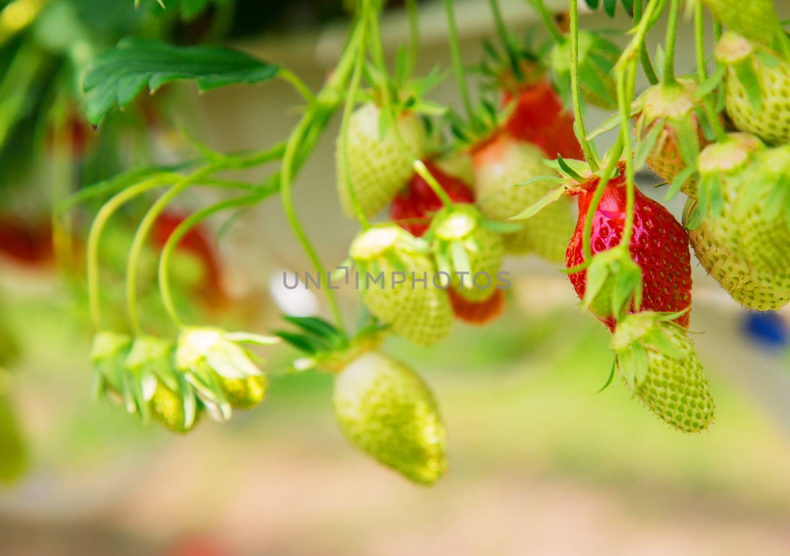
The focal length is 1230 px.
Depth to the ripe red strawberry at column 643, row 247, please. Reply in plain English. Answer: Looks like 26.9 cm.
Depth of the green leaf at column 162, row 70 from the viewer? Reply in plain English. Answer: Its depth is about 32.0 cm.
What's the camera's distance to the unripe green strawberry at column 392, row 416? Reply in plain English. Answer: 32.8 cm.
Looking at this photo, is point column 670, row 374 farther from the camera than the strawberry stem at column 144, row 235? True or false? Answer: False
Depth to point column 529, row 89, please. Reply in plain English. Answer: The depth is 34.7 cm.
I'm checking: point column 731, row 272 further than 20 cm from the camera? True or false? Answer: True
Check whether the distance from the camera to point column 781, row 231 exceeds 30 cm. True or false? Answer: False
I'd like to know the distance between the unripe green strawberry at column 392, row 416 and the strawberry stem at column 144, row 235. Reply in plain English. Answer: Roughly 8.4 cm in a straight line.
